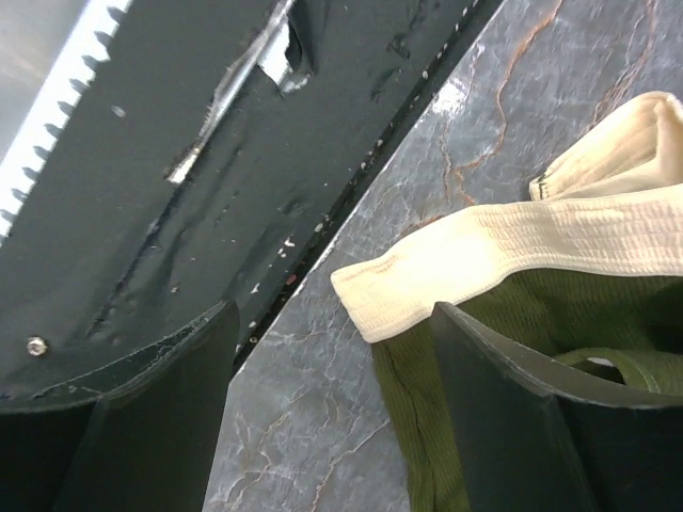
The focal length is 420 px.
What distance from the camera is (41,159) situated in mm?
173

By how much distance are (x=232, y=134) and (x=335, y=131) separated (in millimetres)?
43

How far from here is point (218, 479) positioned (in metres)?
0.20

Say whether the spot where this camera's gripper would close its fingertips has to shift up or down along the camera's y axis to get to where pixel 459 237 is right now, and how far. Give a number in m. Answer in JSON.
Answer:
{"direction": "up", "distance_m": 0.028}

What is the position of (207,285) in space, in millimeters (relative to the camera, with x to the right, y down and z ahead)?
(-59, 13, 185)

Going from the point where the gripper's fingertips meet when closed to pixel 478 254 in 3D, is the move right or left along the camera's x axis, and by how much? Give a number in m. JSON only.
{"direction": "right", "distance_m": 0.057}

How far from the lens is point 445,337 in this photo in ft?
0.45

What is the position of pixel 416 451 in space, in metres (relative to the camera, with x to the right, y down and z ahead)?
(0.035, 0.089, 0.190)

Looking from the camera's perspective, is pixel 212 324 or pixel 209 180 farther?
pixel 209 180

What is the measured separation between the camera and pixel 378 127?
0.17 meters

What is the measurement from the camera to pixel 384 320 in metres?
0.17

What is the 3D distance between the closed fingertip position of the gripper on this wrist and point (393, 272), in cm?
3.4

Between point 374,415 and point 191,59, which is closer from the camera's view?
point 191,59

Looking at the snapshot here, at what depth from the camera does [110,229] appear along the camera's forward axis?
0.18 m

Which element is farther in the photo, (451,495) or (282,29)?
(451,495)

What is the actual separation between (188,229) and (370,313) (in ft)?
0.28

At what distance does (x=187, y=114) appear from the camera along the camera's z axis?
0.17 meters

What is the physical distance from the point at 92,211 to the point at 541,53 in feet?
0.65

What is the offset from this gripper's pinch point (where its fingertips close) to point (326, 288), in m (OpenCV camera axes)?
(-0.004, -0.007, 0.038)

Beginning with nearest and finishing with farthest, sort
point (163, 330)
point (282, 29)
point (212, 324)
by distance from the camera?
point (212, 324) → point (282, 29) → point (163, 330)

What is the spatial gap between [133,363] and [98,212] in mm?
110

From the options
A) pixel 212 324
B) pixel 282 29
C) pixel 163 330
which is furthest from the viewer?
pixel 163 330

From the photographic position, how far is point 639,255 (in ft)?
0.46

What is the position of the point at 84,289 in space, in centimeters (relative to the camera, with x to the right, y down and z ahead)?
(-11.3, 1.4, 18.3)

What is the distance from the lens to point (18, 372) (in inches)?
7.41

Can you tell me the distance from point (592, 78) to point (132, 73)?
18.7 cm

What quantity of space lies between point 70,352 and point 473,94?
209 mm
